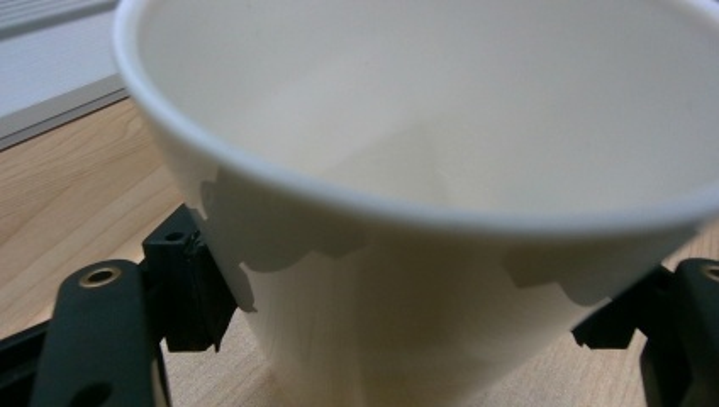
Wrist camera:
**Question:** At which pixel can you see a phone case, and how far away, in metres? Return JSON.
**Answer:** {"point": null, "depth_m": null}

**Question:** please estimate depth for the wooden table @ <75, 194>
Give it in metres. A rough figure will do. Return JSON.
**Answer:** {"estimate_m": 0.15}

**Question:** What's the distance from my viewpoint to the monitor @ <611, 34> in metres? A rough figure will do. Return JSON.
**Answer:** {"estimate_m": null}

